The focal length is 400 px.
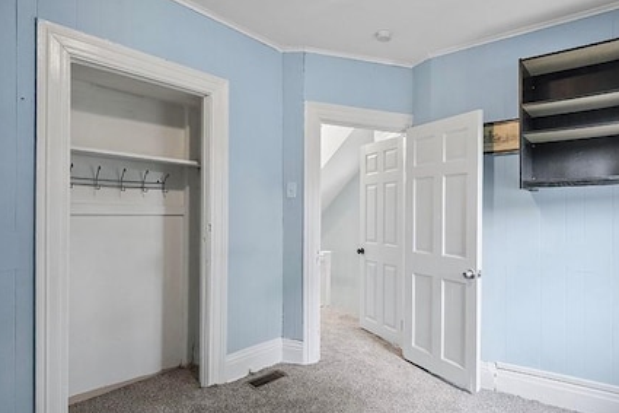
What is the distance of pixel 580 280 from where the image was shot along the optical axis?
2.25 meters

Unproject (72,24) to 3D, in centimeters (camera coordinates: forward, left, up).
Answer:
(219, 114, 90)

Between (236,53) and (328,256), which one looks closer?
(236,53)

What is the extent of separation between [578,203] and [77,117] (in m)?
3.20

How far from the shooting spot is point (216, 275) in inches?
111

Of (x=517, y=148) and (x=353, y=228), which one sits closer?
(x=517, y=148)

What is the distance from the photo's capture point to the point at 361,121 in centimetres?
324

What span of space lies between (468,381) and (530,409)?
40 centimetres

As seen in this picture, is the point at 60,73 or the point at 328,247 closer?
the point at 60,73

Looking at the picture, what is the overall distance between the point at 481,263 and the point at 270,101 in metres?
1.96

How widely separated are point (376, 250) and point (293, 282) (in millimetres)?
1092

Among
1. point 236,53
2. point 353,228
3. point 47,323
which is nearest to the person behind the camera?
point 47,323

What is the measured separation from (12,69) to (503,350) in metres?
3.13

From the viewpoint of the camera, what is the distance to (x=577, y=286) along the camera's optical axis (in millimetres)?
2263

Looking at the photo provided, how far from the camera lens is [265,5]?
257 centimetres

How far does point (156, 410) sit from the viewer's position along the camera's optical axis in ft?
8.25

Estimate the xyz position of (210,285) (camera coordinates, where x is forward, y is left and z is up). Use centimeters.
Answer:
(281, 64, -53)

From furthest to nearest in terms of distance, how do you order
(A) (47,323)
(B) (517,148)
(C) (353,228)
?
1. (C) (353,228)
2. (B) (517,148)
3. (A) (47,323)

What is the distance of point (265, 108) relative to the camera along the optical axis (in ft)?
10.3

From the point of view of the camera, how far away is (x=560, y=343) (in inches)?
91.6

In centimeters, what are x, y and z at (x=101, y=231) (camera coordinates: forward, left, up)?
(290, 135, -17)

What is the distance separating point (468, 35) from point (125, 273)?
292 cm

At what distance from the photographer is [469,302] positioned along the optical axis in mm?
2526
